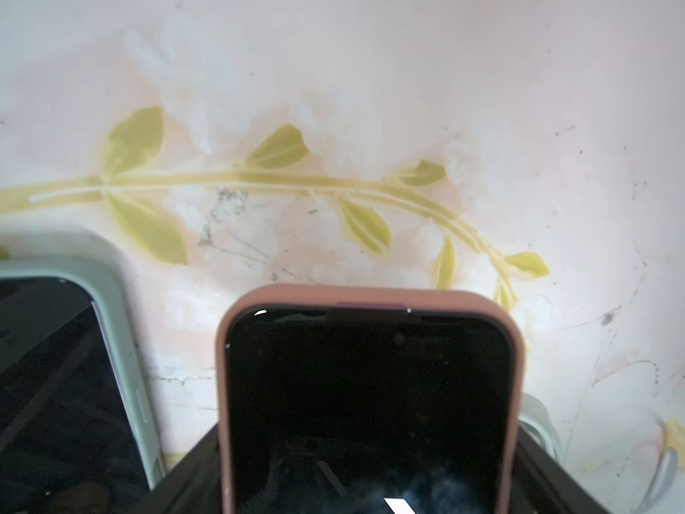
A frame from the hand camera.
What three-part shift, in the hand's frame, reaches the phone seen at (56, 439)?
Options: 5 inches to the left / 1 inch down / 0 inches forward | 5 inches to the left / 1 inch up / 0 inches forward | 5 inches to the right / 1 inch down / 0 inches forward | 5 inches to the right / 1 inch up / 0 inches forward

5 inches to the left / 1 inch down / 0 inches forward

